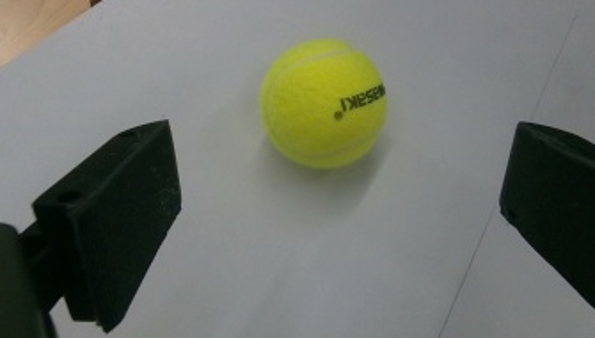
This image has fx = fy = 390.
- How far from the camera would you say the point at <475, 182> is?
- 225 millimetres
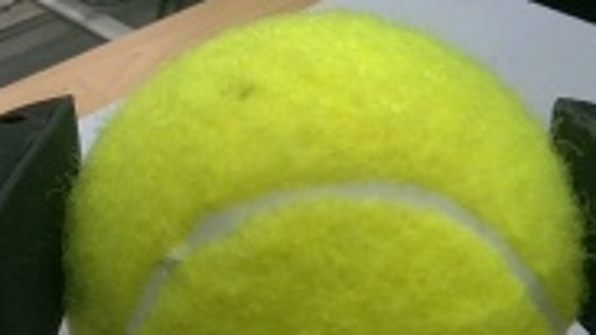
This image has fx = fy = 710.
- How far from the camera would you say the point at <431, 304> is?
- 75 millimetres
